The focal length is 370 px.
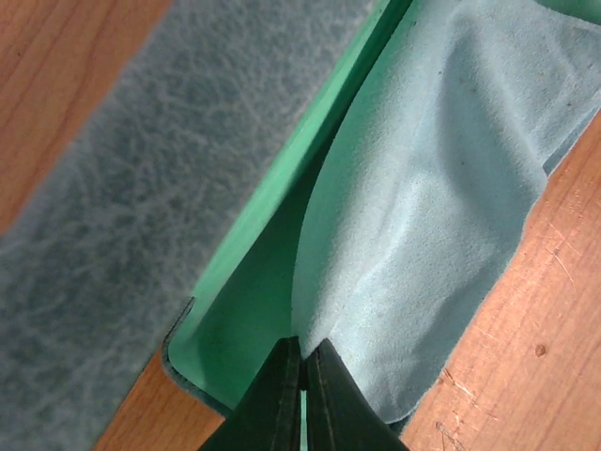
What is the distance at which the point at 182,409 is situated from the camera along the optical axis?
110 millimetres

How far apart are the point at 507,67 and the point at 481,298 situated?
78 millimetres

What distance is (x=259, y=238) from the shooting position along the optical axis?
0.12 metres

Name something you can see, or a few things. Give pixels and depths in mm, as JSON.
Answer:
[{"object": "light-blue cloth", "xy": [423, 208], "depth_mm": 117}]

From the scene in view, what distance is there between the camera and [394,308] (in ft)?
0.37

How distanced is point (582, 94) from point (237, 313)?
0.14 metres

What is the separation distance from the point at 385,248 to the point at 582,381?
0.283 ft

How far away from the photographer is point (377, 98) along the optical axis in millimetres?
107

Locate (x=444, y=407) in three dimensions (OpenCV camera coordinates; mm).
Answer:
(48, 59, 120)

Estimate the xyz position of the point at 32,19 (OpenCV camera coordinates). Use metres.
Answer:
(-0.080, -0.063, 0.110)

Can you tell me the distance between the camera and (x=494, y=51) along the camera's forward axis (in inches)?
4.80

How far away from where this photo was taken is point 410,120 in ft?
0.37

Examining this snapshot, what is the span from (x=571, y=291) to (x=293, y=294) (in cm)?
10.0

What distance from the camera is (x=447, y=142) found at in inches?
4.70

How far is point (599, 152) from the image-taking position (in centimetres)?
13.0
